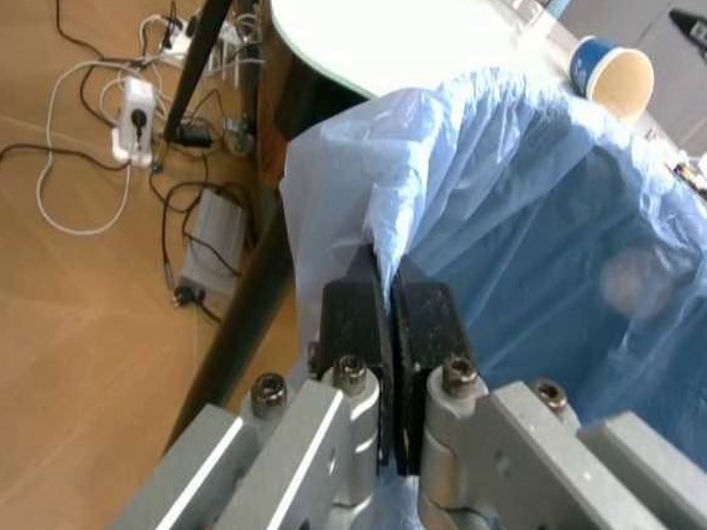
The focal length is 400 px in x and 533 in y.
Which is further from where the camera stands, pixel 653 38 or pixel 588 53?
pixel 653 38

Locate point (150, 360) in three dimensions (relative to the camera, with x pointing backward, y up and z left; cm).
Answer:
(-84.2, -15.2, 43.6)

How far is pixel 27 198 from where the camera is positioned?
858mm

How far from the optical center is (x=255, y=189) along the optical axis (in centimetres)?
125.1

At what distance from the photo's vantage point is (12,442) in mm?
660

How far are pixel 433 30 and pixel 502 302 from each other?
0.659ft

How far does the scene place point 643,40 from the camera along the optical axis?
1.700 meters

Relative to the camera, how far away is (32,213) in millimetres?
850

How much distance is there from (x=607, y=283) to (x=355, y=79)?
155 mm

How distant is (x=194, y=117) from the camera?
1242 millimetres

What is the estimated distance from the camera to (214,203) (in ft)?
3.560

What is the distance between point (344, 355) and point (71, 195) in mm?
1064

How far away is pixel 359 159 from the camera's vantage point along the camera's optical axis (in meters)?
0.139

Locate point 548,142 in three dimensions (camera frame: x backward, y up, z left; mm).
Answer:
(-192, 44, -92)

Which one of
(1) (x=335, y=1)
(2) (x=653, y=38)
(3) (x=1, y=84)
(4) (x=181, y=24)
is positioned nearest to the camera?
(1) (x=335, y=1)

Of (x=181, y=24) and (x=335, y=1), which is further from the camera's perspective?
(x=181, y=24)

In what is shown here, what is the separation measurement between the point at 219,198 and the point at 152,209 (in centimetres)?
17.0

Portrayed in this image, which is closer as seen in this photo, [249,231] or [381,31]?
[381,31]

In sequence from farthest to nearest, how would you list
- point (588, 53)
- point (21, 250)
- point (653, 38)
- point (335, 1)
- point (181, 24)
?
point (653, 38)
point (181, 24)
point (21, 250)
point (588, 53)
point (335, 1)

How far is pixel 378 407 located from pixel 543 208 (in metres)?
0.152

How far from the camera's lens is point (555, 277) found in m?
0.214

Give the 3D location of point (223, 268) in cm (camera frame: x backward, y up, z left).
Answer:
(-100.0, -0.7, 33.0)

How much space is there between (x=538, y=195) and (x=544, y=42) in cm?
58.0
